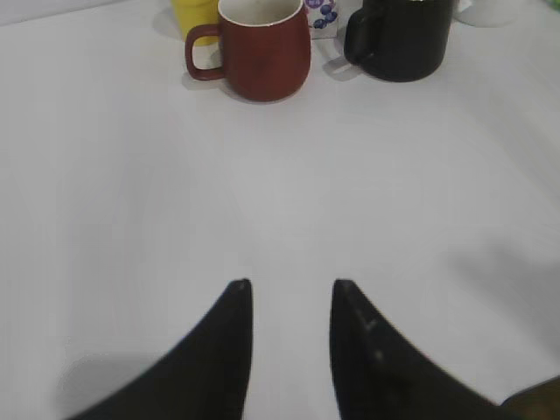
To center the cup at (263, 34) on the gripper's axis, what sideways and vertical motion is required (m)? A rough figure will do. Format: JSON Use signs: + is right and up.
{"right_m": -0.02, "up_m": 0.07}
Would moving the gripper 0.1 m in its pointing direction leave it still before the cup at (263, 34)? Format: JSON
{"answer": true}
